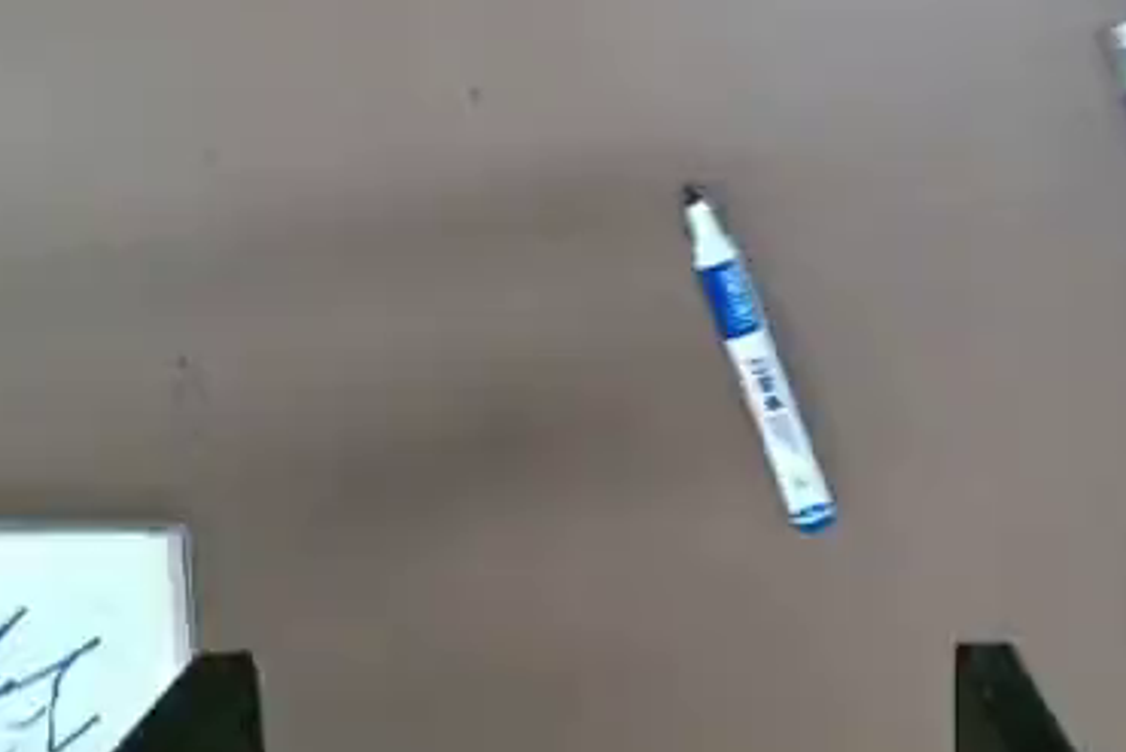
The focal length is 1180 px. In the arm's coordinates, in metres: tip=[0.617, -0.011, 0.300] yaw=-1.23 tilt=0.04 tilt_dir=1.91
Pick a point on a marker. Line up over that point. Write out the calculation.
Marker: pixel (716, 257)
Spot straight below the gripper: (690, 297)
Error right in the picture ≈ 0.010 m
Error up in the picture ≈ 0.017 m
Picture right, in the arm's axes = (cos(yaw), sin(yaw)) = (cos(-1.23), sin(-1.23)) = (0.334, -0.942)
Picture up, in the arm's axes = (-sin(yaw), cos(yaw)) = (0.942, 0.334)
Move = error right · picture right + error up · picture up = 0.010 · (0.334, -0.942) + 0.017 · (0.942, 0.334) = (0.019, -0.004) m
Goal = tip + move = (0.617, -0.011) + (0.019, -0.004) = (0.636, -0.015) m
Distance to move = √(0.019² + (-0.004)²) = 0.019 m
Already lined up (within 0.02 m)? 0.019 < 0.02, so yes
